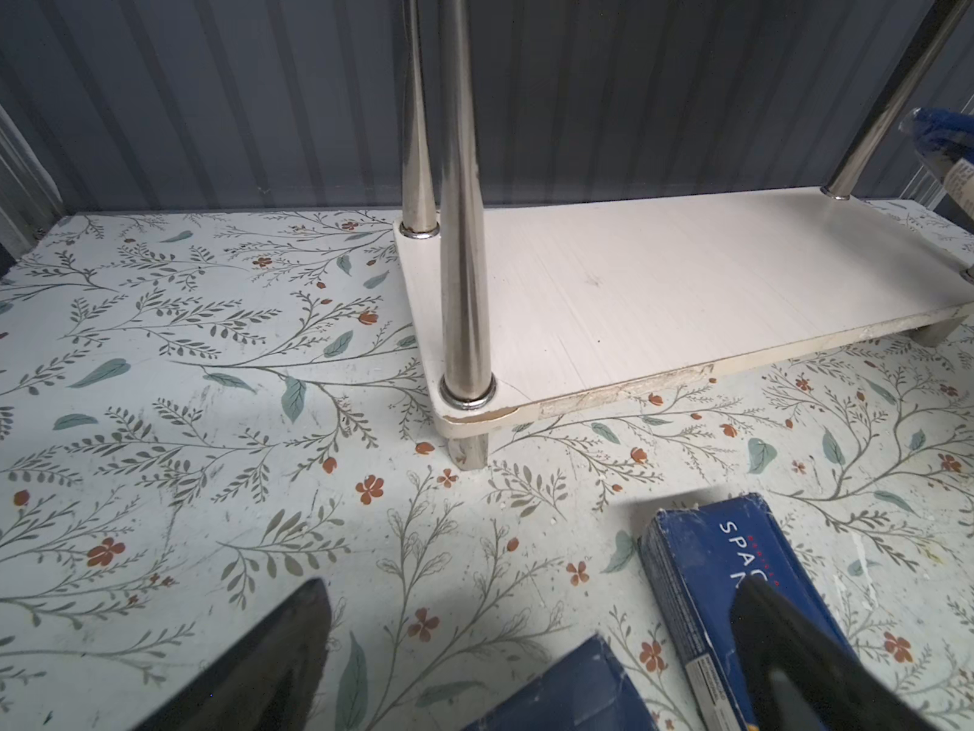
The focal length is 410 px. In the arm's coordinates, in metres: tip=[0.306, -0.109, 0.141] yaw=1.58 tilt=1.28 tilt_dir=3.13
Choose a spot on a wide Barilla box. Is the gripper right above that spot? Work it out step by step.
Wide Barilla box: at (707, 546)
Spot straight below the gripper: (504, 713)
Offset right in the picture ≈ 0.098 m
Offset up in the picture ≈ 0.056 m
Picture right, in the arm's axes = (cos(yaw), sin(yaw)) = (cos(1.58), sin(1.58)) = (-0.009, 1.000)
Picture up, in the arm's axes = (-sin(yaw), cos(yaw)) = (-1.000, -0.009)
Move = offset right × picture right + offset up × picture up = 0.098 × (-0.009, 1.000) + 0.056 × (-1.000, -0.009) = (-0.057, 0.097) m
Goal = tip + move = (0.306, -0.109) + (-0.057, 0.097) = (0.249, -0.012) m
Distance to move = √((-0.057)² + 0.097²) = 0.113 m
Lined up (within 0.02 m)? 0.113 ≥ 0.02, so no
